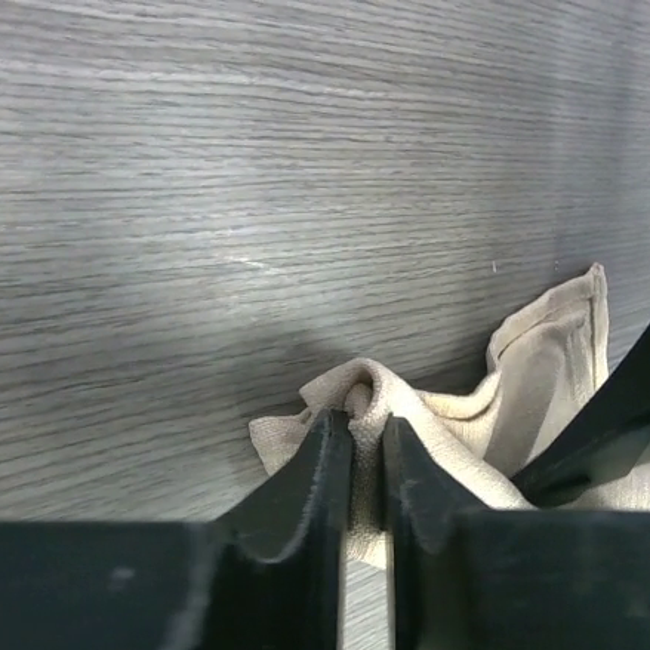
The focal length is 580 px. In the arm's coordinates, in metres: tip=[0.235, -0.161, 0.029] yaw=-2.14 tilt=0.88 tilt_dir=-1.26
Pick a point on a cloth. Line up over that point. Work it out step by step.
Cloth: pixel (483, 436)
Going straight down, the gripper lands at: (364, 429)
Error right in the image ≈ 0.051 m
Error up in the image ≈ -0.016 m
Image right, in the arm's axes = (cos(yaw), sin(yaw)) = (cos(-2.14), sin(-2.14)) = (-0.539, -0.842)
Image up, in the arm's axes = (-sin(yaw), cos(yaw)) = (0.842, -0.539)
Move = error right * image right + error up * image up = 0.051 * (-0.539, -0.842) + (-0.016) * (0.842, -0.539) = (-0.041, -0.034) m
New position = tip + move = (0.235, -0.161) + (-0.041, -0.034) = (0.194, -0.195) m
Distance to move = sqrt((-0.041)^2 + (-0.034)^2) = 0.053 m
Lined up before moving (within 0.02 m)? 0.053 >= 0.02, so no
